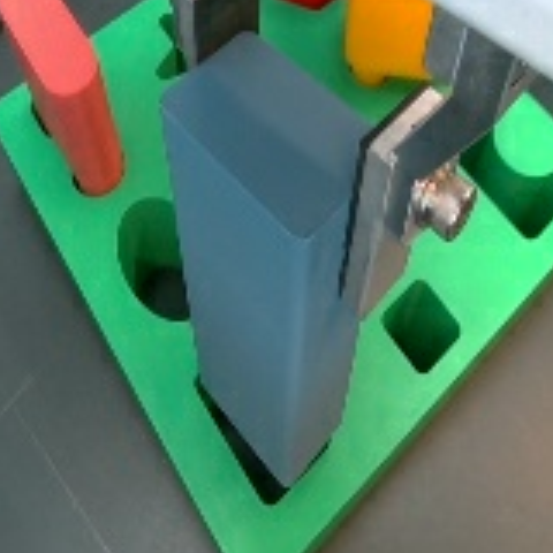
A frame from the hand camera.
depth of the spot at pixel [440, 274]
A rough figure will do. 25 centimeters
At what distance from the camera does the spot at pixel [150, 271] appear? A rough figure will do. 30 centimeters
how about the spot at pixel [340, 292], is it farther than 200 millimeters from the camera No
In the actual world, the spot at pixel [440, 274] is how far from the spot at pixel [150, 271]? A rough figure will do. 15 centimeters
